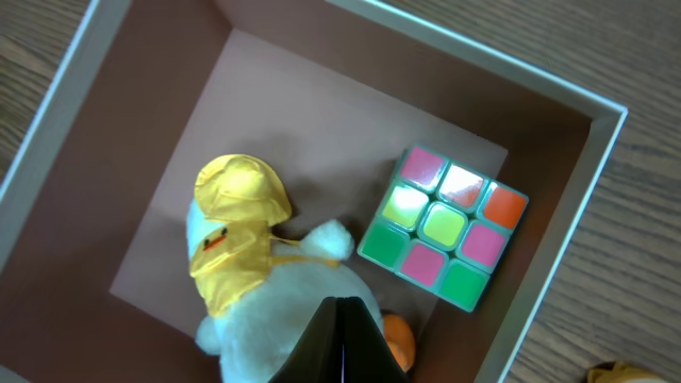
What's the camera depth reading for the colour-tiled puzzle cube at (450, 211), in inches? 5.9
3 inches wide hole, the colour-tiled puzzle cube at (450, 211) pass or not Yes
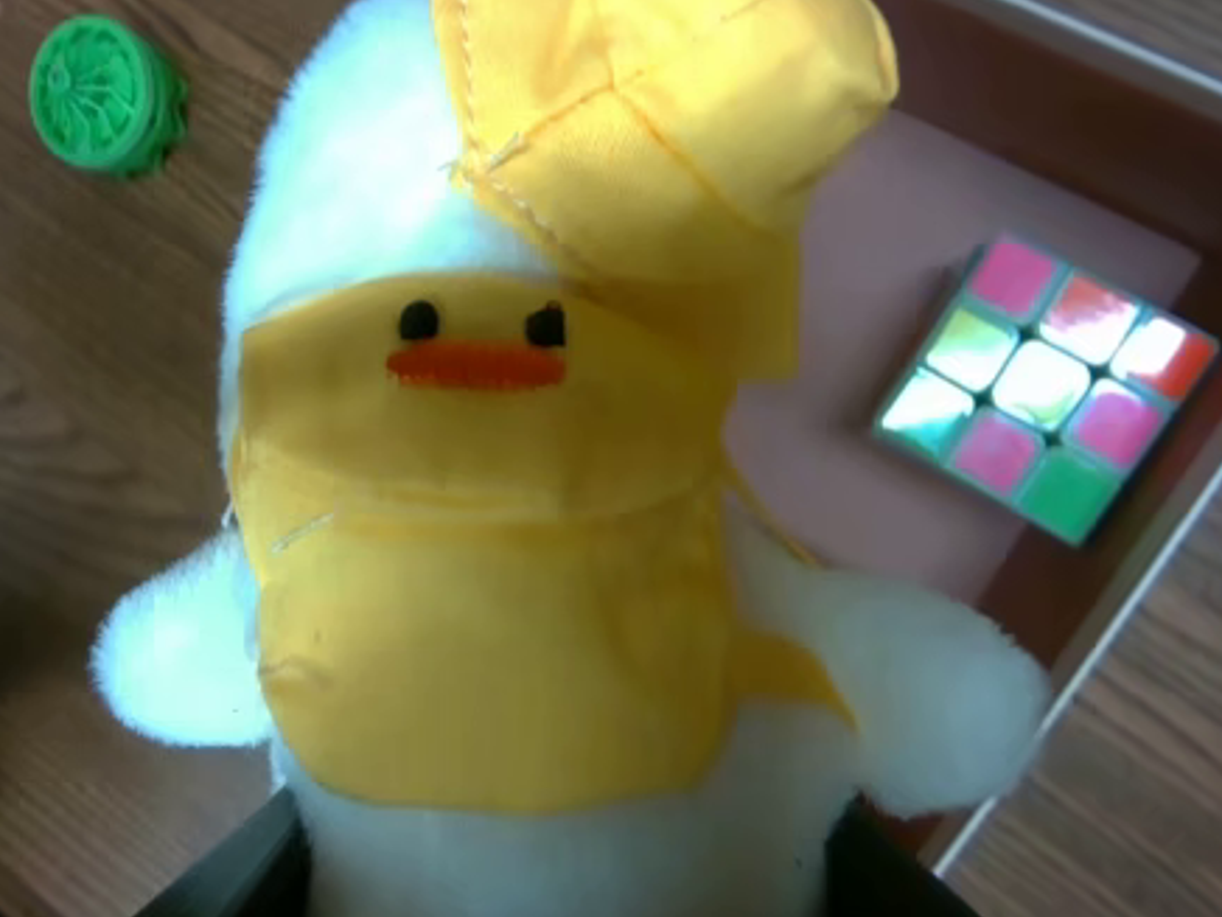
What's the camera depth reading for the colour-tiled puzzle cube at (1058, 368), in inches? 8.5
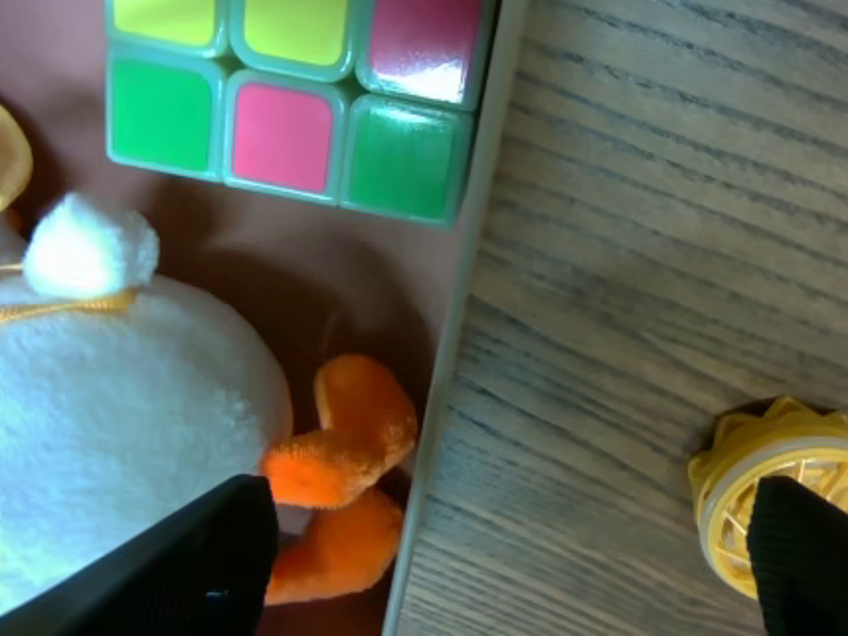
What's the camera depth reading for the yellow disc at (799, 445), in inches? 6.1
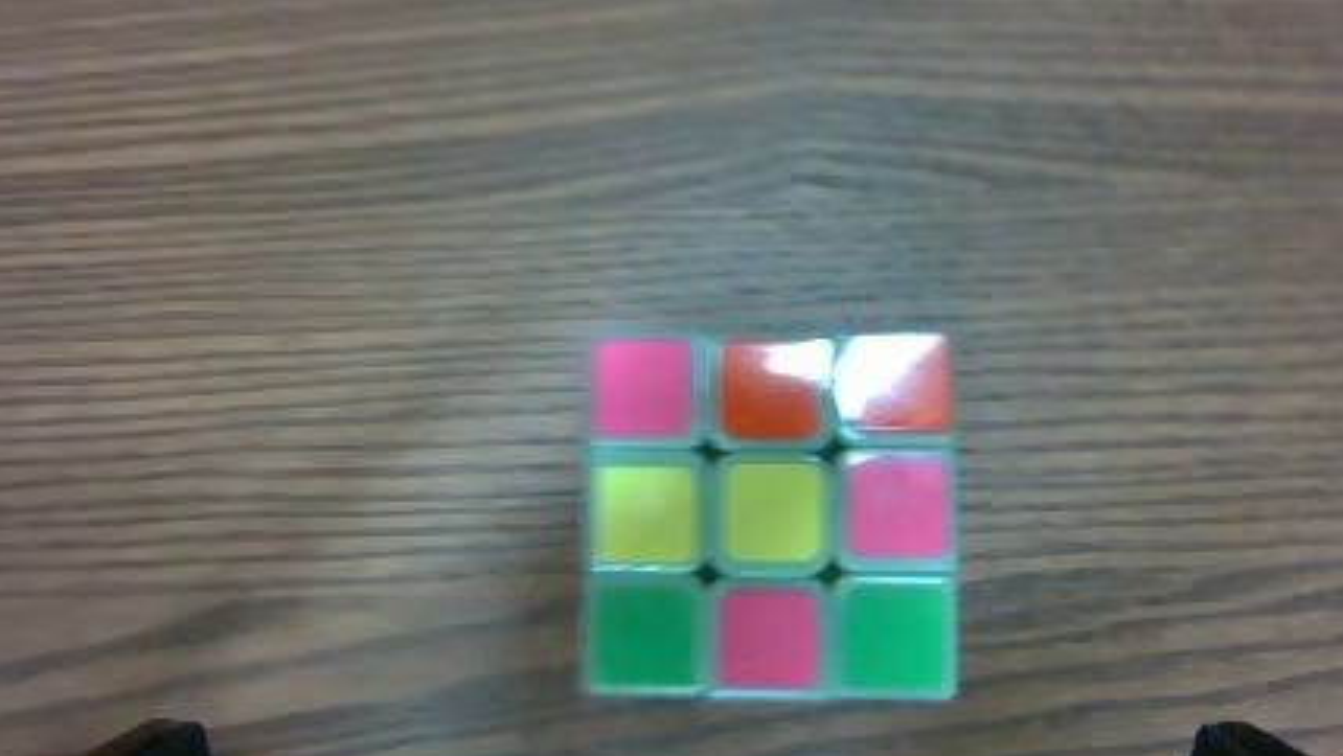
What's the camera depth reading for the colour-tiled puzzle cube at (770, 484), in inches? 6.0
